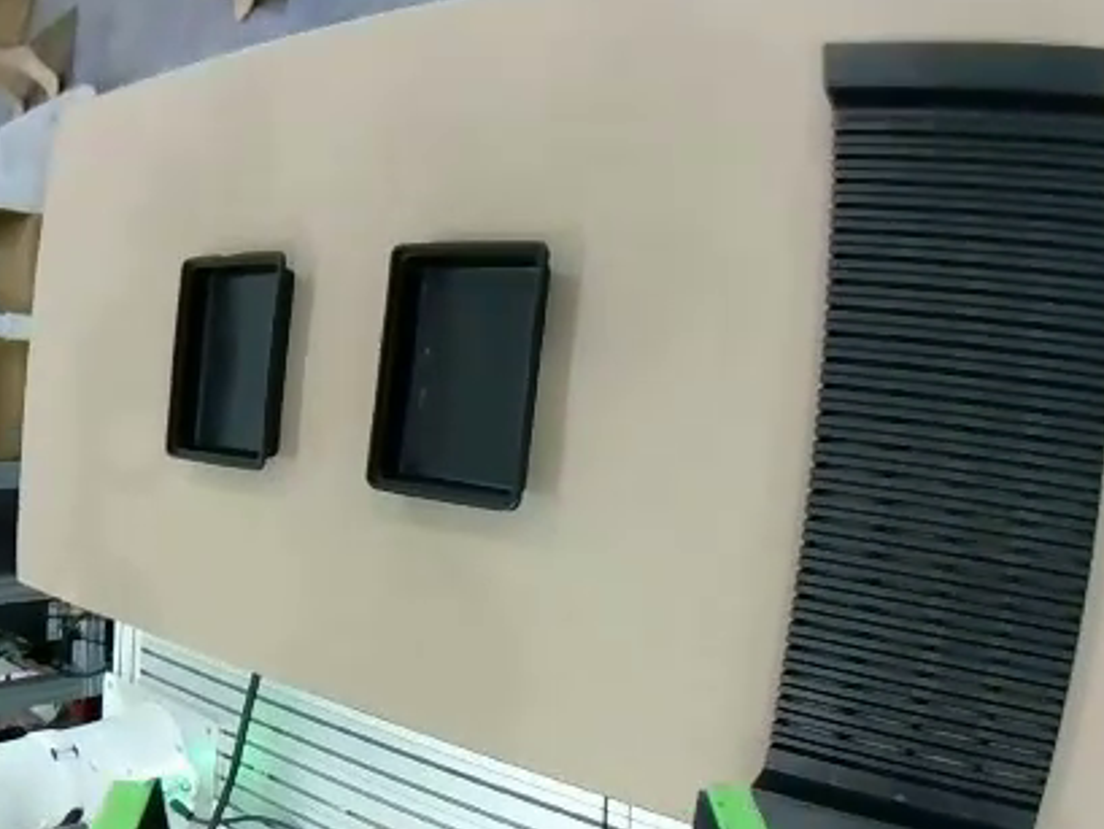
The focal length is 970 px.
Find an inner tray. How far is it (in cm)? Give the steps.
Position in the image: (465, 306)
Edge pixels: (444, 501), (473, 243)
Apparent span = √((473 - 444)² + (501 - 243)²) = 260 px
Real span ≈ 19.0 cm
Distance from the camera = focal length × real span / apparent span = 970 × 19.0 / 260 = 70.9 cm
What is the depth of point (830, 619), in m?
0.542
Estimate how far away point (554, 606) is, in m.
0.685
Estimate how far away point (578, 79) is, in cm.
64.8
